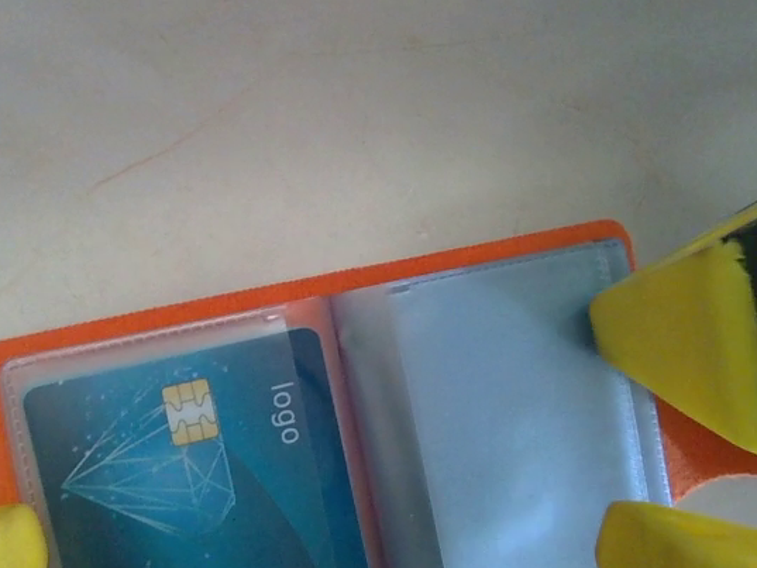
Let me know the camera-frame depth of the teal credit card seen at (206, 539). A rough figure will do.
4 inches.
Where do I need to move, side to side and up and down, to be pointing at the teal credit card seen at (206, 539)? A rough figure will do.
1 inch to the left; 1 inch down.
